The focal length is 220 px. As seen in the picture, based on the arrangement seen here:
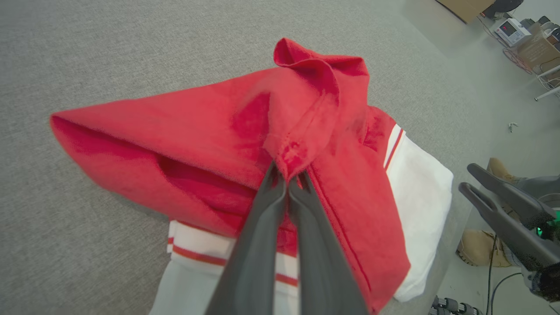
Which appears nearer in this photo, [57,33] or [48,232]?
[48,232]

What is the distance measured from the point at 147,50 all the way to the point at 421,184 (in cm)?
28.1

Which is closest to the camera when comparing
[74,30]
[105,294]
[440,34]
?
[105,294]

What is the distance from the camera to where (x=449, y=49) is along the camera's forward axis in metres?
1.516

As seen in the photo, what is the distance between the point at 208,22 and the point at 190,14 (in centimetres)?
2.3

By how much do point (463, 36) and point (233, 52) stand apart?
2.383 meters

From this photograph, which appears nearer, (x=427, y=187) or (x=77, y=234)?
(x=77, y=234)

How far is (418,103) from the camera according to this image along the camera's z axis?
30.0cm

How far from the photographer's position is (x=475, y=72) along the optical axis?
4.864 ft

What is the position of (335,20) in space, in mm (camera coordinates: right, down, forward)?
(83, -194, 318)

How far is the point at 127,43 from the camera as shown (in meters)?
0.182

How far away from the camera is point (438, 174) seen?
0.205 meters

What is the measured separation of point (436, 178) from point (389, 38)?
269 millimetres

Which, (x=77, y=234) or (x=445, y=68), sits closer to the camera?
(x=77, y=234)

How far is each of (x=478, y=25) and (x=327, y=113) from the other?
3.118m

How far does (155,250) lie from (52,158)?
8.7cm

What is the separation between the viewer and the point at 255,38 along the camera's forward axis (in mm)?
237

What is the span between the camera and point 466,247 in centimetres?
63.6

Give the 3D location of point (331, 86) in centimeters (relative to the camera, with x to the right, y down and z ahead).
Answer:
(3.2, -3.9, 13.0)

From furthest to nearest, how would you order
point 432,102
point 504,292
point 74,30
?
point 504,292
point 432,102
point 74,30

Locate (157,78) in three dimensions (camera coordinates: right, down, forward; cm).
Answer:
(-10.1, -5.9, 17.4)

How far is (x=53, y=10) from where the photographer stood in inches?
7.10

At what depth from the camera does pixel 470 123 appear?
356mm
